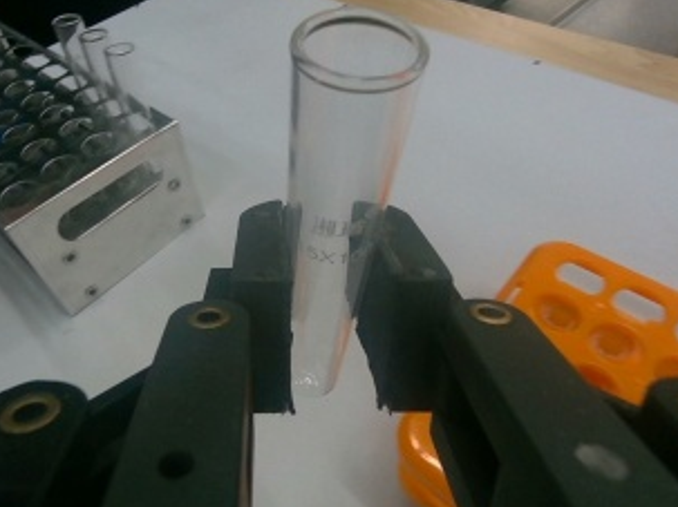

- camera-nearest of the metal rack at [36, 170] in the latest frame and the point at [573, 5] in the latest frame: the metal rack at [36, 170] in the latest frame
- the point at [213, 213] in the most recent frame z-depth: 0.310 m
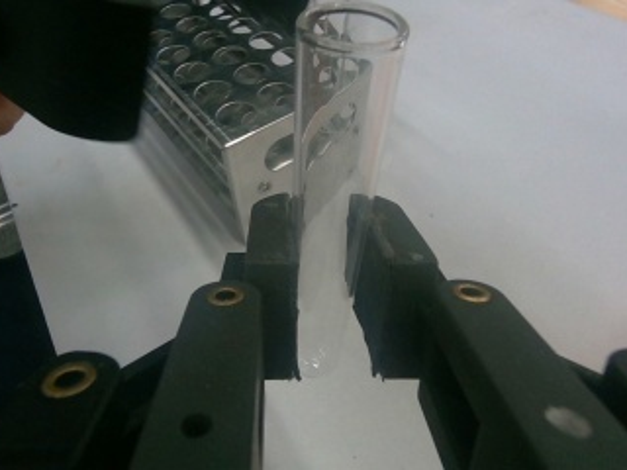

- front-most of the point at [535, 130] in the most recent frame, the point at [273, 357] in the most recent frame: the point at [273, 357] in the most recent frame
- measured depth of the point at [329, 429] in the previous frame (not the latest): 0.221 m
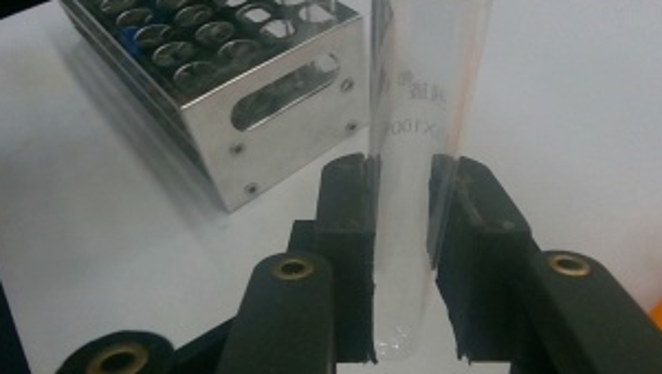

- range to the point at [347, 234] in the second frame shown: 0.081 m
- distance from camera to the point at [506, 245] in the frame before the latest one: 0.240 m
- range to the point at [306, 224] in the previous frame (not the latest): 0.079 m
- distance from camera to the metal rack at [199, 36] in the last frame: 0.244 m
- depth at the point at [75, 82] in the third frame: 0.365 m
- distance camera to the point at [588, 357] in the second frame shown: 0.200 m
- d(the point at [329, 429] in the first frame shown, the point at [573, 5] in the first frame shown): 2.177 m
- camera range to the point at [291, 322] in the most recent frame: 0.062 m
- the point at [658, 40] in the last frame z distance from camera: 0.311 m
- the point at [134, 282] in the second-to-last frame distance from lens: 0.232 m
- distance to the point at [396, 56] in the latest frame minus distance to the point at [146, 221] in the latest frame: -0.204 m
